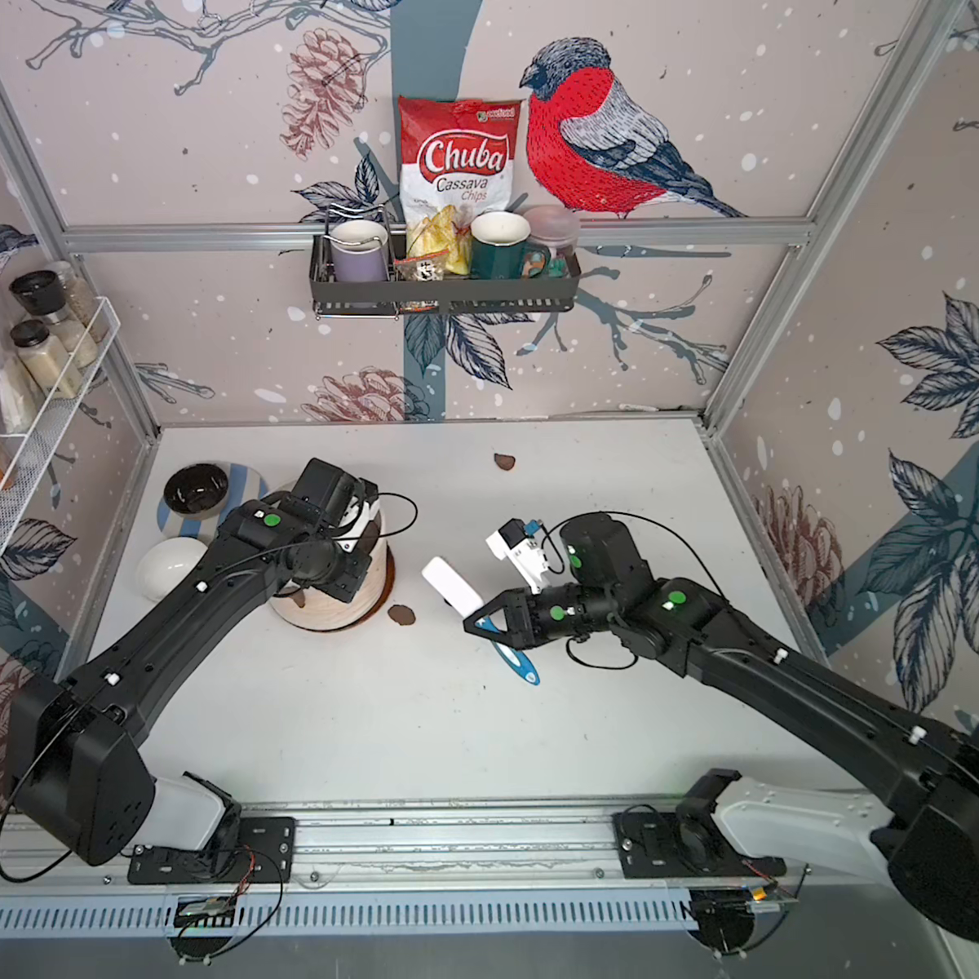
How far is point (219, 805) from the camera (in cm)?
63.4
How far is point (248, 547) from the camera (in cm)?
54.2
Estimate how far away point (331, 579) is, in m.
0.700
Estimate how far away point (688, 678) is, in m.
0.563
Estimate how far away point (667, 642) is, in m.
0.554
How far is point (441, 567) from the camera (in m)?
0.747
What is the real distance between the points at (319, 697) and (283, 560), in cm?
42.0
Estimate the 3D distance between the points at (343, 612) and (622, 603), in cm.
42.3
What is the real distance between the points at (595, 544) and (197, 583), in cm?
38.3
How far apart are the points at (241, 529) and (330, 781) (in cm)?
44.1
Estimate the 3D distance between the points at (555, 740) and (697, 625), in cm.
37.7
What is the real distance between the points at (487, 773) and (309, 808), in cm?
24.4
